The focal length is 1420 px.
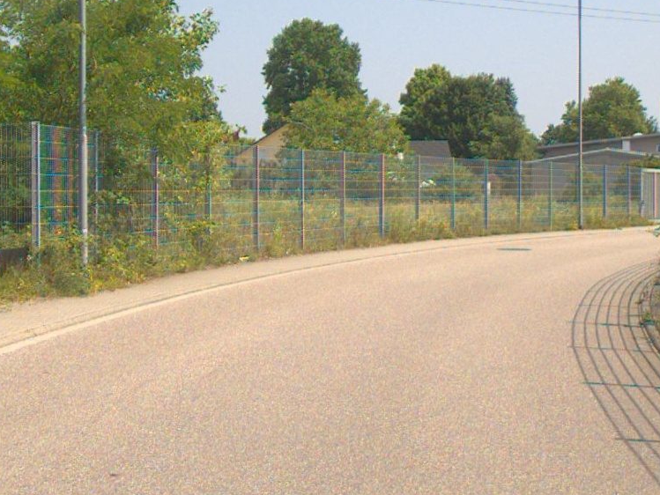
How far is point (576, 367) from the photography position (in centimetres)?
1221

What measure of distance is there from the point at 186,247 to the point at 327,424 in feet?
48.1

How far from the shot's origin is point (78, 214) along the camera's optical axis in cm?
1946

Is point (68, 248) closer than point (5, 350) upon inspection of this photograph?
No

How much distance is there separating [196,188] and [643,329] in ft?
34.2

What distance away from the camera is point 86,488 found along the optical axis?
23.7 feet

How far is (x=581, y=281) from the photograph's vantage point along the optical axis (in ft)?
74.7

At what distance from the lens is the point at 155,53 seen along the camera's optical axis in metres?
20.1

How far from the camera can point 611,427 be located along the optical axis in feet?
30.5

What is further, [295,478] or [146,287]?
[146,287]

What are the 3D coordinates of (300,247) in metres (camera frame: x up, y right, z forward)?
(-0.01, -0.60, 29.23)

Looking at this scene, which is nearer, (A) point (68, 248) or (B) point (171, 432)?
(B) point (171, 432)

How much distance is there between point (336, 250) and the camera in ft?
98.9

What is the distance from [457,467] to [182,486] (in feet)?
5.18

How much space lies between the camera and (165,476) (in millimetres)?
7610

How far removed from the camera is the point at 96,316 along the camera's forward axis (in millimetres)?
15504

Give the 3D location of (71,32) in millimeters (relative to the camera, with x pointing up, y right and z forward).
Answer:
(2760, -3474, 18916)

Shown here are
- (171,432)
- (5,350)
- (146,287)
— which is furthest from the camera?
(146,287)

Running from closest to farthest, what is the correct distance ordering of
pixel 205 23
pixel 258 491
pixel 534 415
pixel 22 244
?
pixel 258 491 < pixel 534 415 < pixel 22 244 < pixel 205 23

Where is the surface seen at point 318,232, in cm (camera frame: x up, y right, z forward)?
(32, -26, 3053)

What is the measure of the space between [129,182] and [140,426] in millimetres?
13735

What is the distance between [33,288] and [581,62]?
32555mm

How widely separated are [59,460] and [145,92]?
512 inches
